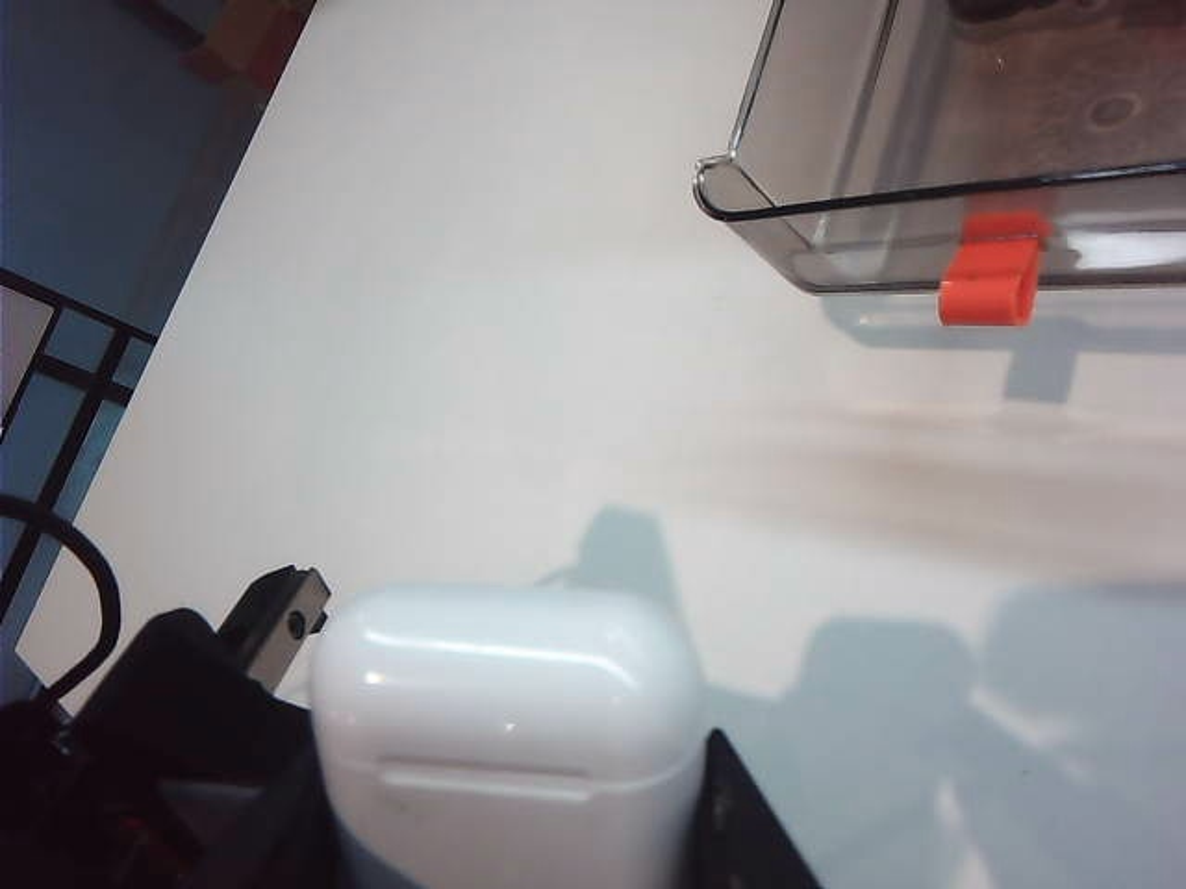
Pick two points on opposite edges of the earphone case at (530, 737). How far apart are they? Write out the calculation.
Actual size: about 4.1 cm
Endpoints: (315, 737), (706, 737)
Size in pixels = 706 - 315 = 391 px
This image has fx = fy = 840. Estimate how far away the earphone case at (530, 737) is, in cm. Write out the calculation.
Distance = focal length * actual size / size in pixels = 840 * 4.1 / 391 = 8.8 cm
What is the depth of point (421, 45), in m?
0.567
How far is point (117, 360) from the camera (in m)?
2.325
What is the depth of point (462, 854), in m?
0.089
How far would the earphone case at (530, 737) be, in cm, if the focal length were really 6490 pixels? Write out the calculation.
Distance = focal length * actual size / size in pixels = 6490 * 4.1 / 391 = 68.1 cm
